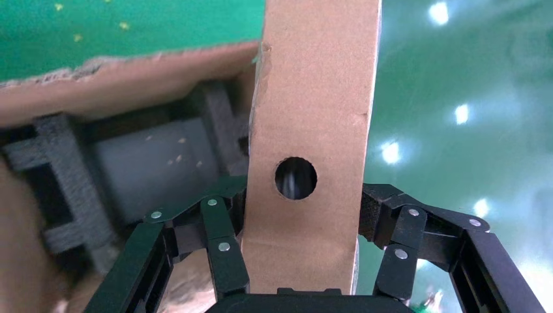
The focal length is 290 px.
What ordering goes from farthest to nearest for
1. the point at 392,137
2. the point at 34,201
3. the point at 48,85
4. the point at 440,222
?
the point at 392,137
the point at 34,201
the point at 48,85
the point at 440,222

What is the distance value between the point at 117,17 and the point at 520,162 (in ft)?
3.820

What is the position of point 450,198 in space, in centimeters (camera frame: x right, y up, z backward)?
(49.9, -11.2, -81.7)

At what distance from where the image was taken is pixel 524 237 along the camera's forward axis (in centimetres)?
93.2

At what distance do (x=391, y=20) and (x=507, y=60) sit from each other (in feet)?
1.500

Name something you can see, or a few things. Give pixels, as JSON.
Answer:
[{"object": "box", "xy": [313, 118]}]

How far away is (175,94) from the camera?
0.523 m

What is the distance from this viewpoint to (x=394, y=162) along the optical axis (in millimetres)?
743

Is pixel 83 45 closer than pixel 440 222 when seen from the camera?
No

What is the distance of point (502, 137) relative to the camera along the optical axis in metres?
0.876

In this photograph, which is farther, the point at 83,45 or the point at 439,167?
the point at 439,167

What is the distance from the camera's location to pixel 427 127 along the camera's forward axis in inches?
30.48

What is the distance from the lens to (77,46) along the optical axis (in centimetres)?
48.1

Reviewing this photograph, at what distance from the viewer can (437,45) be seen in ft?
2.530

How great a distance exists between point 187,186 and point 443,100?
2.350ft

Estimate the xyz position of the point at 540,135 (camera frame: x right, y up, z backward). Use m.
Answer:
(0.869, 0.079, -0.935)

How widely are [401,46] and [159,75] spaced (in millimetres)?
613

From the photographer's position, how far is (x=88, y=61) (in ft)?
1.601
